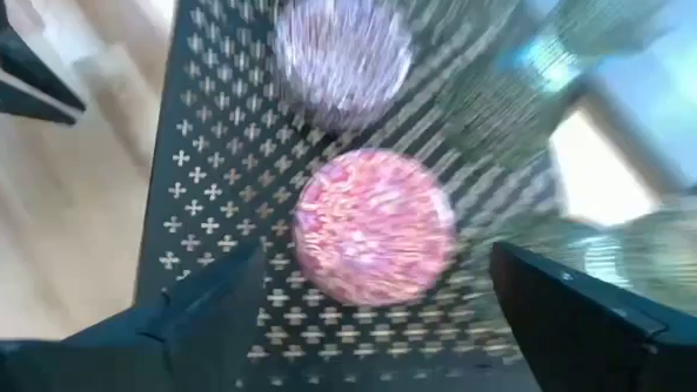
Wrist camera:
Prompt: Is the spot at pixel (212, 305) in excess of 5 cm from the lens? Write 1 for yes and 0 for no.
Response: 1

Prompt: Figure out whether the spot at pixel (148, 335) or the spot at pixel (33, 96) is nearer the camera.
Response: The spot at pixel (148, 335)

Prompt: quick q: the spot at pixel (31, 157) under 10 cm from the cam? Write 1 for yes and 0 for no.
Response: 0

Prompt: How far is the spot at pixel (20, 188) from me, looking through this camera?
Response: Around 28.9 cm

